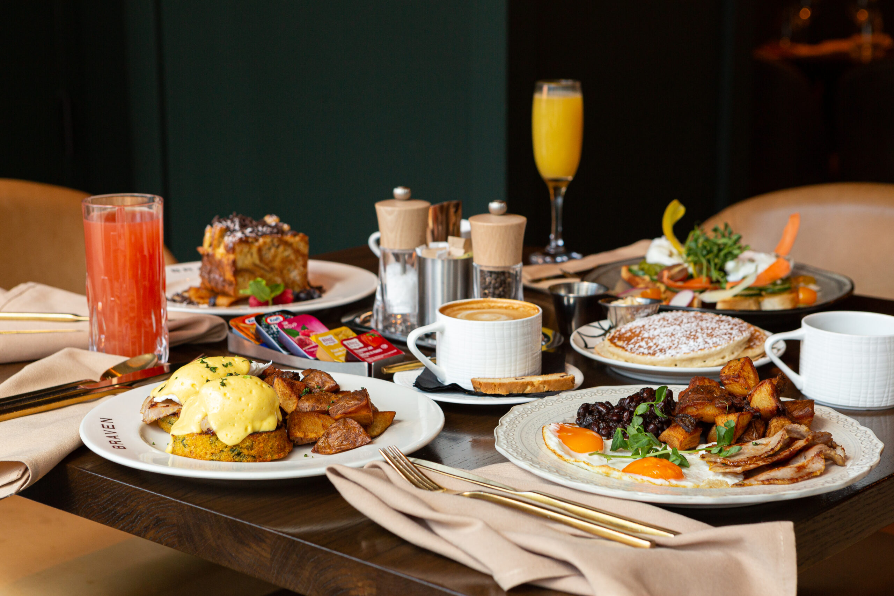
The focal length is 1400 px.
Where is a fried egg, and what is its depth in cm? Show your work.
Pixel: (625, 465)
Opposite edges: (544, 439), (739, 480)
Size in pixels = √((739 - 544)² + (480 - 439)²) = 199 px
Real size ≈ 13.7 cm
Depth = focal length × real size / size in pixels = 1400 × 13.7 / 199 = 96.4 cm
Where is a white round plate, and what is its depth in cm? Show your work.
Pixel: (571, 476)
Opposite edges: (496, 441), (872, 468)
Size in pixels = √((872 - 496)² + (468 - 441)²) = 377 px
Real size ≈ 26.1 cm
Depth = focal length × real size / size in pixels = 1400 × 26.1 / 377 = 96.9 cm
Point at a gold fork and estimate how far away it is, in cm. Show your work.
Pixel: (508, 501)
Opposite edges: (379, 450), (650, 547)
Size in pixels = √((650 - 379)² + (547 - 450)²) = 288 px
Real size ≈ 18.7 cm
Depth = focal length × real size / size in pixels = 1400 × 18.7 / 288 = 90.9 cm
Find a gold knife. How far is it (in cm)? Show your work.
Pixel: (550, 501)
Opposite edges: (408, 458), (676, 534)
Size in pixels = √((676 - 408)² + (534 - 458)²) = 279 px
Real size ≈ 17.8 cm
Depth = focal length × real size / size in pixels = 1400 × 17.8 / 279 = 89.3 cm
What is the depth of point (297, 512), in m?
0.933
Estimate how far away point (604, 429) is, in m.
1.015
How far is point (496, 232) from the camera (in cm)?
128.1
